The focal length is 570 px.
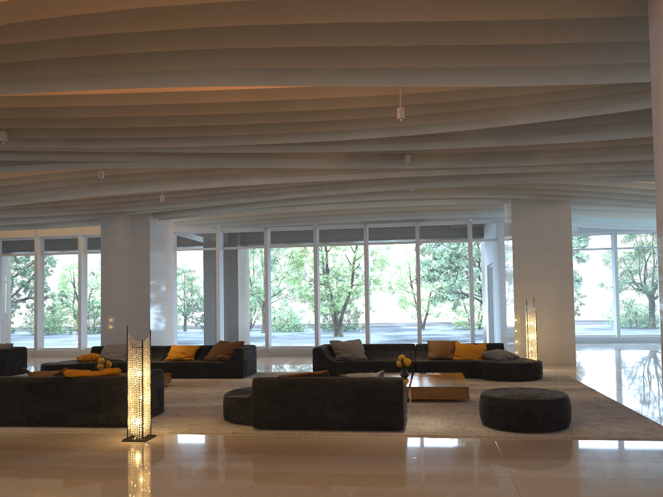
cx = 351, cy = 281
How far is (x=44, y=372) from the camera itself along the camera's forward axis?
23.1 ft

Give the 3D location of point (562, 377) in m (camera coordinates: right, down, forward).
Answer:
(3.73, 1.70, 10.15)

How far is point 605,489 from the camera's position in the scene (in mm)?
4189

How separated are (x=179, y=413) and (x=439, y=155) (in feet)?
17.4

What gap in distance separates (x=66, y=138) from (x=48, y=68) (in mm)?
2308

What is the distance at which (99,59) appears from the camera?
5.37 m

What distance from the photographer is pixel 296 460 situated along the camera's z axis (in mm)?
5118

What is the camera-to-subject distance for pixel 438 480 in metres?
4.47

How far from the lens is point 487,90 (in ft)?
21.9

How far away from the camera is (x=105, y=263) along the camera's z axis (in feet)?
45.1

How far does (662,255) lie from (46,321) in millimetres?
16780

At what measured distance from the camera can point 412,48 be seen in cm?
536

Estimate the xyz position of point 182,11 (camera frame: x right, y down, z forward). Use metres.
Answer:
(-1.43, -2.30, 4.88)

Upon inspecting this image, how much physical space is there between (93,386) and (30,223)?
9.41 metres

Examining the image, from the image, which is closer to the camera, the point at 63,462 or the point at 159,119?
the point at 63,462

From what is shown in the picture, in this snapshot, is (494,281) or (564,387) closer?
(564,387)

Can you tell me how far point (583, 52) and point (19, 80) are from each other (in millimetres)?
5427

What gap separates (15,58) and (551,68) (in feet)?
16.6

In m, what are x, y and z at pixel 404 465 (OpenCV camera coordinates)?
(0.46, 1.57, 4.89)

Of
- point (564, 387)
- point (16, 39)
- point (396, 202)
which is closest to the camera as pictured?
point (16, 39)

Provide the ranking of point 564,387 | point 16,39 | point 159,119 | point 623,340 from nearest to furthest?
1. point 16,39
2. point 159,119
3. point 564,387
4. point 623,340

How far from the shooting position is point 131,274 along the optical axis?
13637 mm
